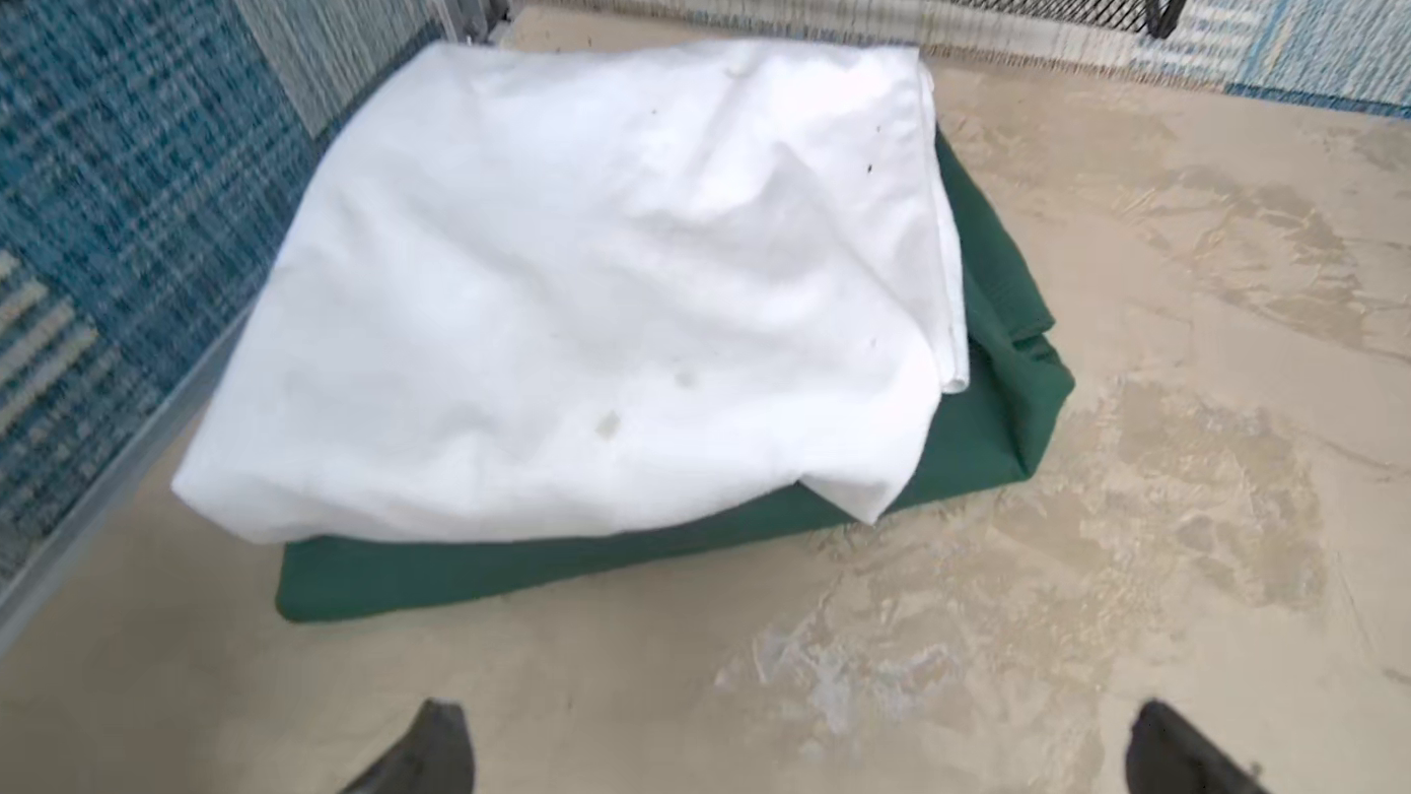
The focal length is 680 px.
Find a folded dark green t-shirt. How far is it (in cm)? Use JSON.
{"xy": [1005, 389], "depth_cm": 25.0}
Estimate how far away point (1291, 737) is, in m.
0.209
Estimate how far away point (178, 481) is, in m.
0.184
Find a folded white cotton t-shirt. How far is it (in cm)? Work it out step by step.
Pixel: (578, 325)
Endpoints: (259, 296), (960, 285)
Span in pixels = sqrt((960 - 259)^2 + (296 - 285)^2) = 701 px
Actual span: about 22.6 cm
Distance = focal length * actual span / span in pixels = 680 * 22.6 / 701 = 21.9 cm
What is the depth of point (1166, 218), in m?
0.347
